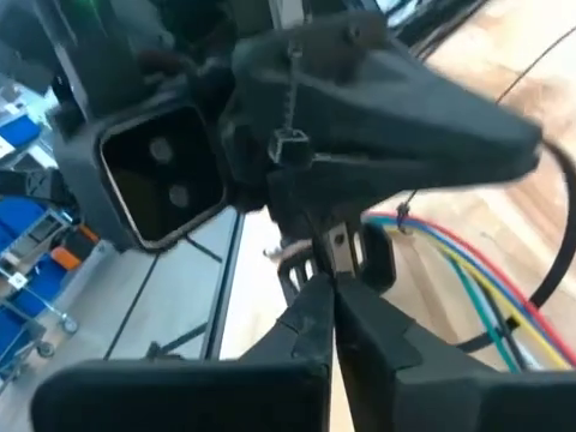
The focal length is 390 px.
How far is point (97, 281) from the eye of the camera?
3564 mm

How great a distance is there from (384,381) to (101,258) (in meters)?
4.368

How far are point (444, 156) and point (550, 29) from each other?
29.4cm

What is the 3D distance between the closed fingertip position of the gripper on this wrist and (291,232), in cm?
3.9

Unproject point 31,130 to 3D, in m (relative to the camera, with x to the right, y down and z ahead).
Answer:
(-2.345, -0.786, 3.563)

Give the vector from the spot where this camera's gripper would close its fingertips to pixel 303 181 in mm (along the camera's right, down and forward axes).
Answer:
(-7, -30, 20)

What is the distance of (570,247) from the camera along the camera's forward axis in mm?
154

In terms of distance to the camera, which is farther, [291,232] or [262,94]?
[291,232]

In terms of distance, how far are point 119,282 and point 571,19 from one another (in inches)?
131.55

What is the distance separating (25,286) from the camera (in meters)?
2.988

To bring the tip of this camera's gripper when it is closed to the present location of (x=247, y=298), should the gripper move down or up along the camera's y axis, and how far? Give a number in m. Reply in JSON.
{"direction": "down", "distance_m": 0.041}

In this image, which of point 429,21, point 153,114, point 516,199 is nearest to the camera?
point 153,114

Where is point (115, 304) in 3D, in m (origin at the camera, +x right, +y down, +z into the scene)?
(-1.243, 0.637, 2.806)

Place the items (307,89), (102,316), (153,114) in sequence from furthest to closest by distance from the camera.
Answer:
(102,316)
(153,114)
(307,89)

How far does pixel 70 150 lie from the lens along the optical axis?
13.1 centimetres

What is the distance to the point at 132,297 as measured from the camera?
2.699m

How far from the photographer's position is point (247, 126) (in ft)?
0.442

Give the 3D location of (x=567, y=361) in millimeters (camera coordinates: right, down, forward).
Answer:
(92, 48, 125)

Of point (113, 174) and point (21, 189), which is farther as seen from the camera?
point (21, 189)

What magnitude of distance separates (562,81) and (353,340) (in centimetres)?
24.9

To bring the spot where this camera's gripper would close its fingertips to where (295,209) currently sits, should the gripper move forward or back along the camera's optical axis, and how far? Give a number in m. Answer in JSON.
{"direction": "forward", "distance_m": 0.028}

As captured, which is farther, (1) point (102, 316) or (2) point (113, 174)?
(1) point (102, 316)

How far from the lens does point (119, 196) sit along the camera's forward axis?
0.129 m

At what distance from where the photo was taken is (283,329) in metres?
0.070

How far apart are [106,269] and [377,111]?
3994 mm

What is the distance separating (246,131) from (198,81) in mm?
27

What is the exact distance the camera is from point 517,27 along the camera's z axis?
0.335m
